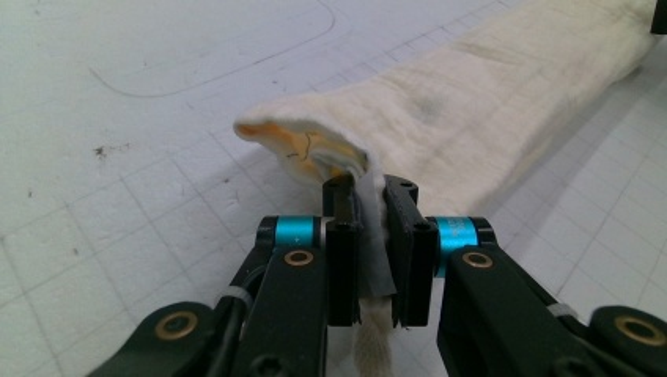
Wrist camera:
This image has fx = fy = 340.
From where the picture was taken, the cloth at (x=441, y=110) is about 0.14 meters away.
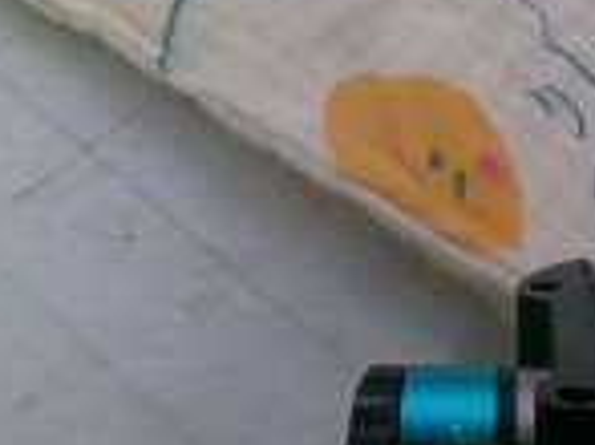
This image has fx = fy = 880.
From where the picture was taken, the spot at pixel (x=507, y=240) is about 0.12 meters away.
